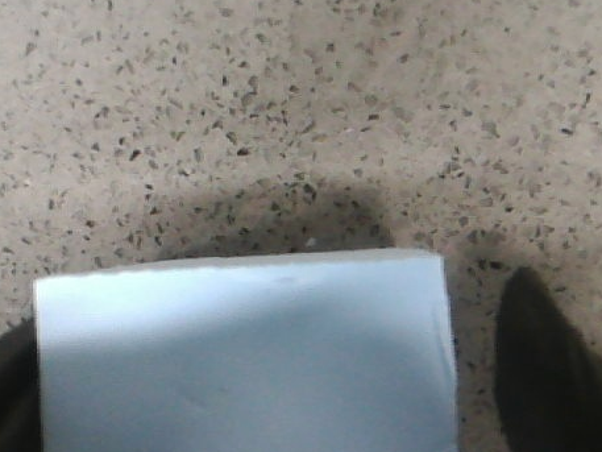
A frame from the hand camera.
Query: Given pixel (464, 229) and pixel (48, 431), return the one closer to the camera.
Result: Pixel (48, 431)
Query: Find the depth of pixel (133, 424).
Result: 9.2 centimeters
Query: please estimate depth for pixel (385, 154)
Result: 15.2 centimeters
